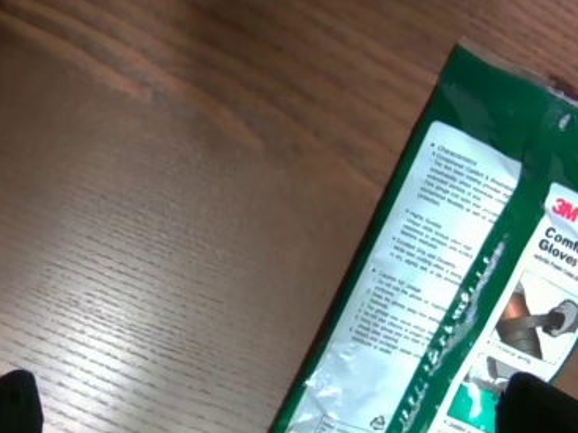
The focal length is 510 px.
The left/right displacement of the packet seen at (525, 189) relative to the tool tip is 132 mm right.
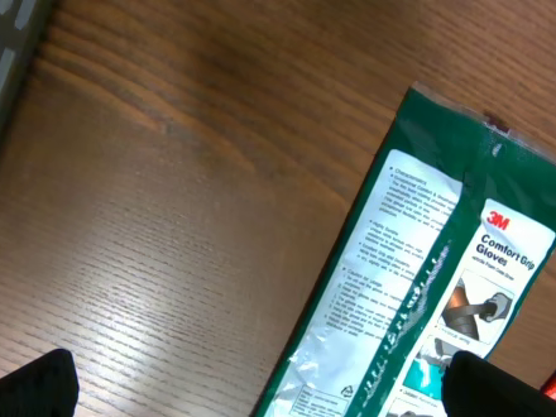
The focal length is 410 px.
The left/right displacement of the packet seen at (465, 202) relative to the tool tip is 130 mm right.
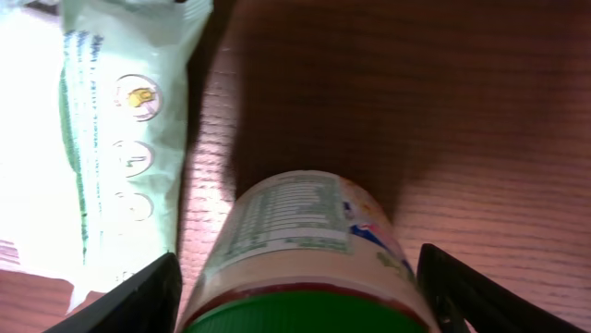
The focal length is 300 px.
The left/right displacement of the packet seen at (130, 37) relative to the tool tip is 42 mm left.
